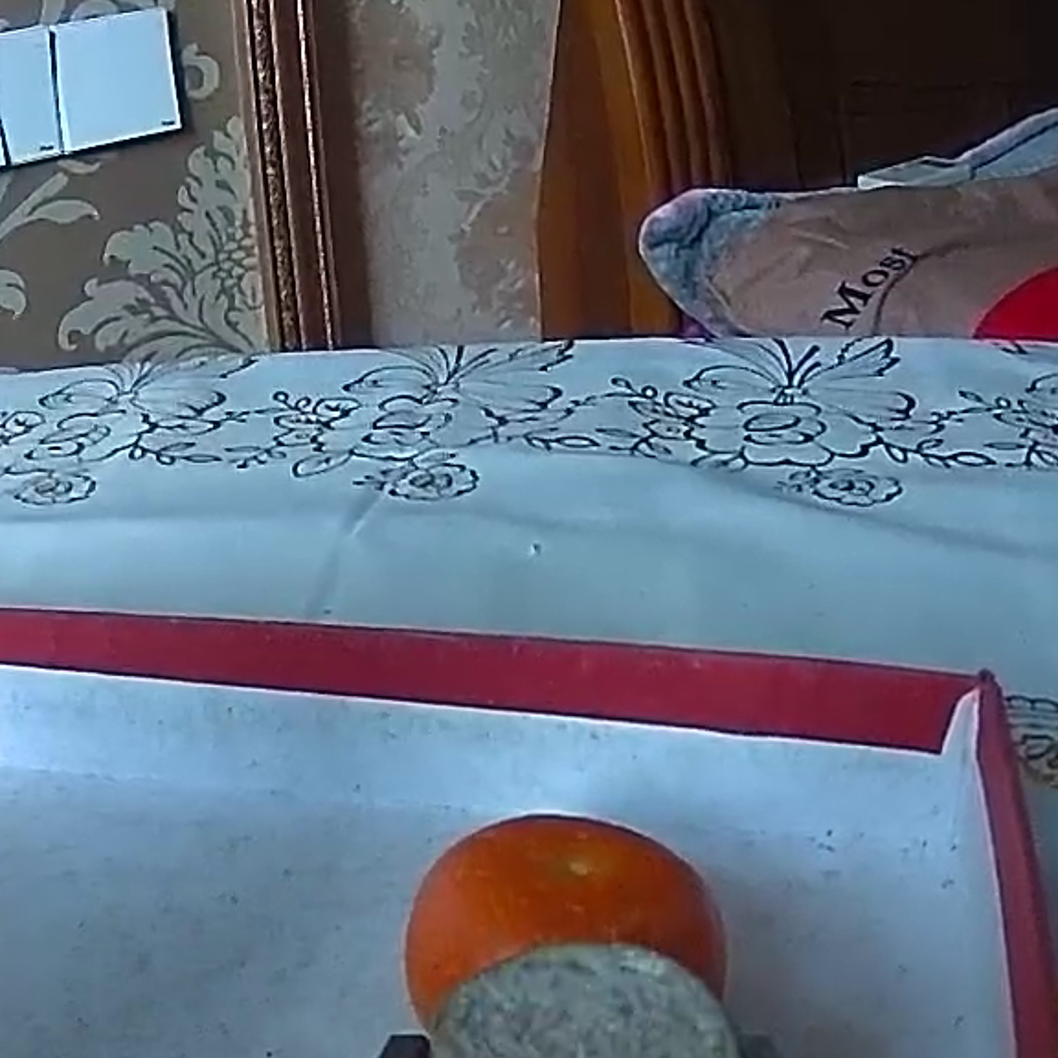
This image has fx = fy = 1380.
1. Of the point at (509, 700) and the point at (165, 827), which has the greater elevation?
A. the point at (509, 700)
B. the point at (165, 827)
A
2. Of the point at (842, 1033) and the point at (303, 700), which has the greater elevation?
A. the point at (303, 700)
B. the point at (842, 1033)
A
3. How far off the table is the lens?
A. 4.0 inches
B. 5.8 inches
B
